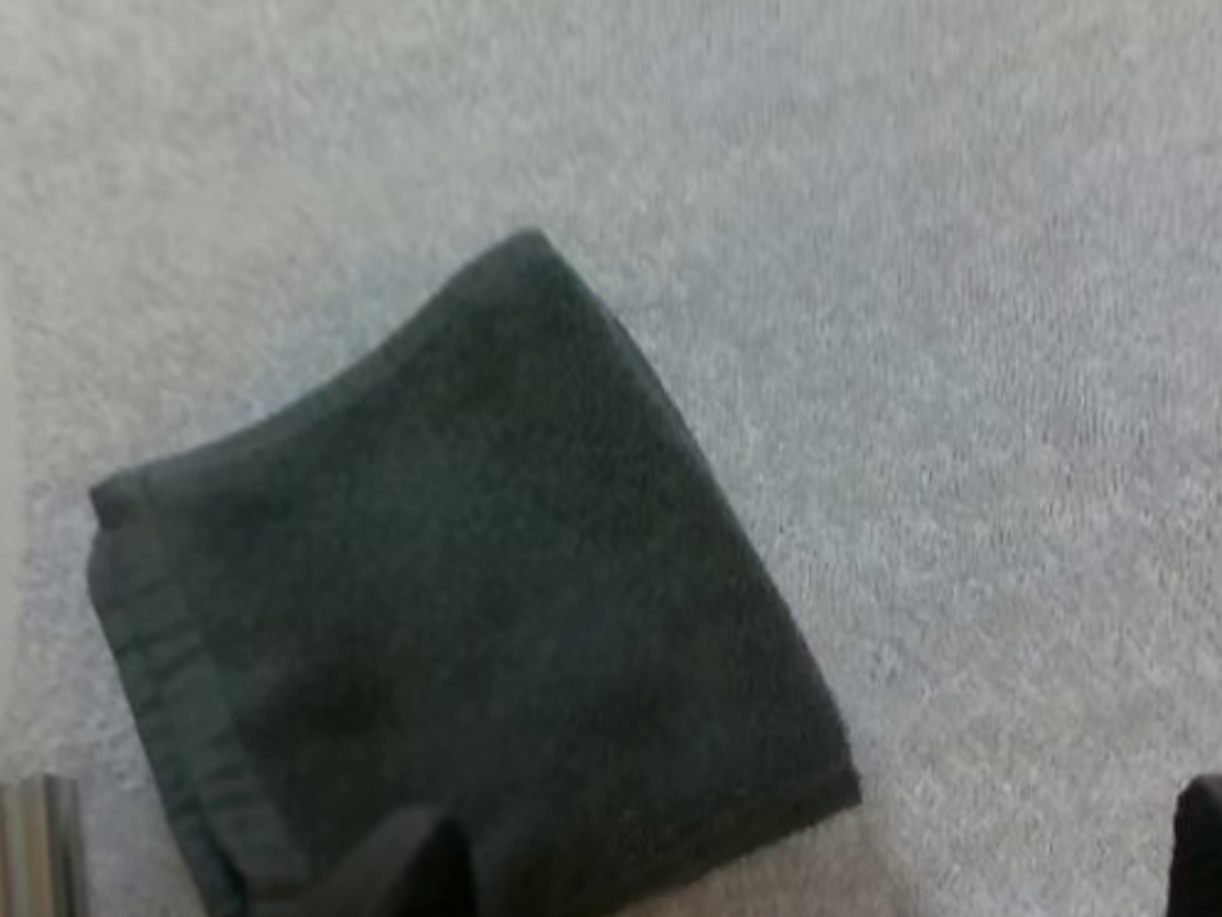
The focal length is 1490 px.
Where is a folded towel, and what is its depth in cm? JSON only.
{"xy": [475, 625], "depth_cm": 36.1}
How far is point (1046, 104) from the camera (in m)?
0.421
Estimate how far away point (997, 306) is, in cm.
40.7
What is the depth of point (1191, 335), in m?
0.401
